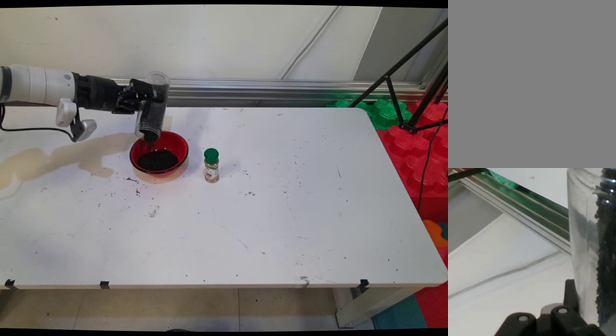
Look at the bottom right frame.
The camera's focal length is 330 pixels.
- At what distance from the camera does the surface at (521, 274) appear? (in cm) Format: JSON
- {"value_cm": 77.8}
- Tell me the distance between the camera and the surface at (536, 335). (in cm) Format: JSON
- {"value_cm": 14.0}
- Along the viewing direction, how far away is the surface at (480, 188)? (in cm) Format: JSON
- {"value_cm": 99.5}
- What's the range from the camera to the surface at (474, 214)? (in cm) Format: JSON
- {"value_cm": 102.0}
- Of the surface at (499, 224) and the surface at (494, 168), which has the smaller depth? Format: JSON
- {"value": "surface at (494, 168)"}
- So how far away from us is the surface at (507, 294) in this picture? (in cm) Format: JSON
- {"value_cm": 75.5}
- need distance the surface at (536, 335) to the surface at (507, 294)
(in cm) Format: JSON
- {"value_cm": 62.0}
- How distant is the surface at (499, 224) from the surface at (480, 188)? (in cm) Format: JSON
- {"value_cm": 13.6}
